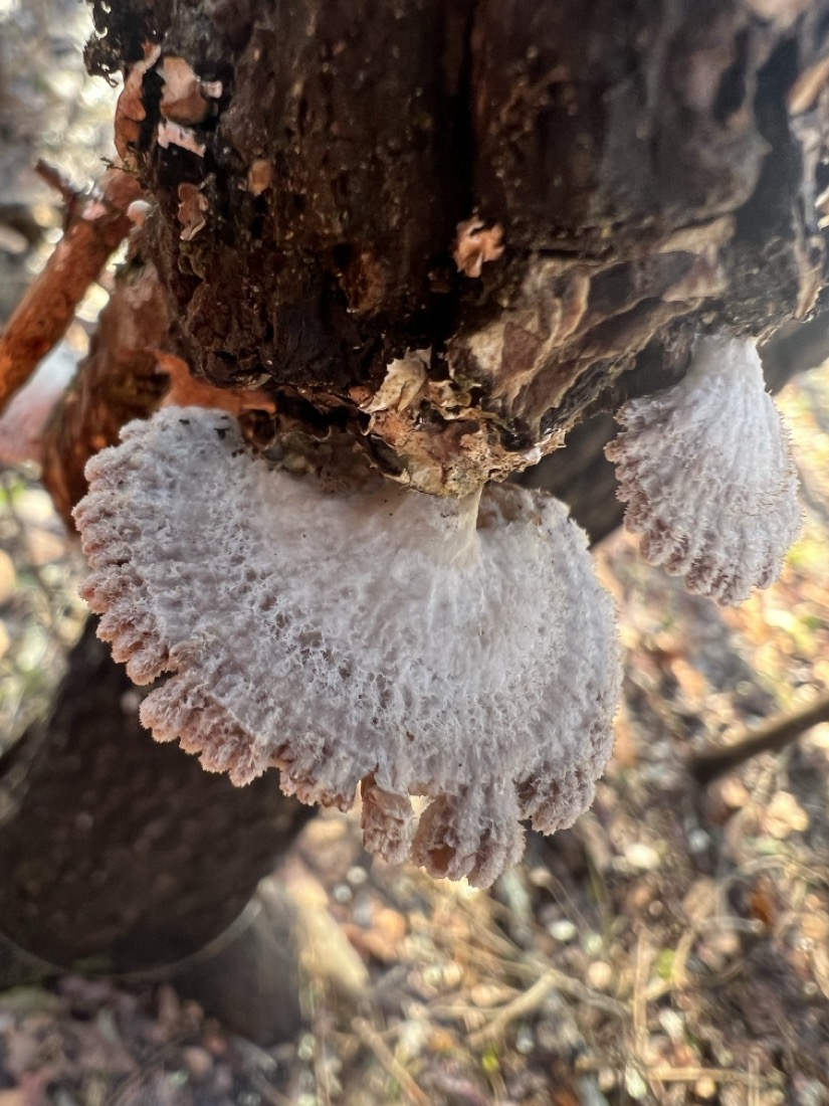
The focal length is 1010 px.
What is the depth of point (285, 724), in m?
0.05
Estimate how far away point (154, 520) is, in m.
0.05
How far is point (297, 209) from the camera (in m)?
0.04
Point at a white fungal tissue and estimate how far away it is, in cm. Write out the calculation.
Location: (358, 637)
Edges: (79, 505), (606, 761)
Apparent span = sqrt((606 - 79)^2 + (761 - 505)^2) = 586 px
True span ≈ 3.0 cm
Depth = focal length * true span / apparent span = 1010 * 3.0 / 586 = 5.2 cm
